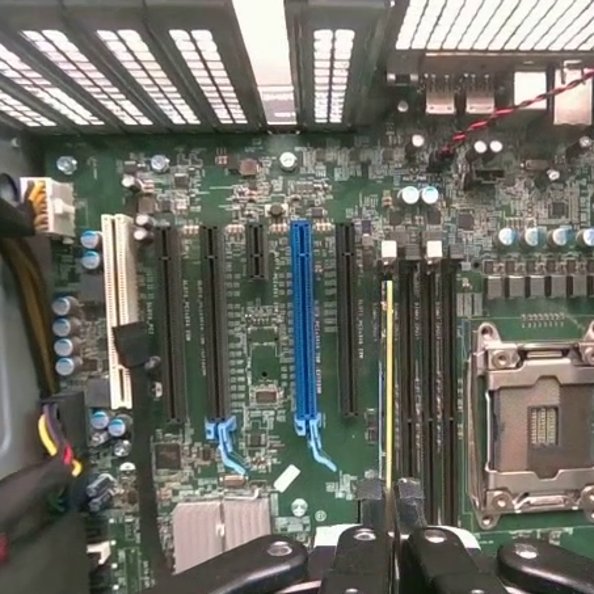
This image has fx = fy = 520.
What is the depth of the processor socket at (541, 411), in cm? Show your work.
Physical size ≈ 8.3 cm
Endpoints: (540, 342), (544, 510)
Size in pixels = √((544 - 540)² + (510 - 342)²) = 168 px
Depth = focal length × physical size / size in pixels = 520 × 8.3 / 168 = 25.7 cm
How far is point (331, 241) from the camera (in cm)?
24.3
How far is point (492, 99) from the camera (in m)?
0.228
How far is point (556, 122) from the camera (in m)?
0.216
